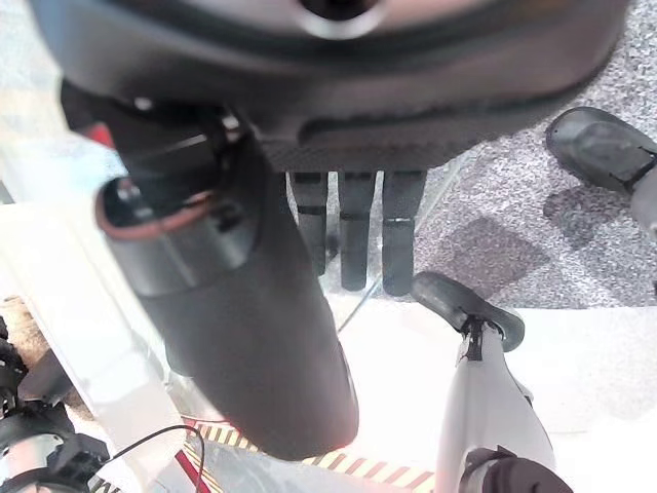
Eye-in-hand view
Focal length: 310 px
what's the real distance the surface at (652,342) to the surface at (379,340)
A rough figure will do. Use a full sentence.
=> The estimated distance from the surface at (379,340) to the surface at (652,342) is 18 in.
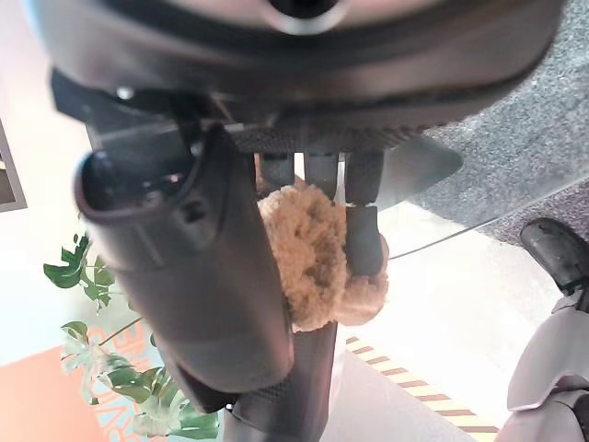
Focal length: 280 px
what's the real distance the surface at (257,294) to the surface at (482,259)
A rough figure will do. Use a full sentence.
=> The estimated distance from the surface at (482,259) to the surface at (257,294) is 26 in.
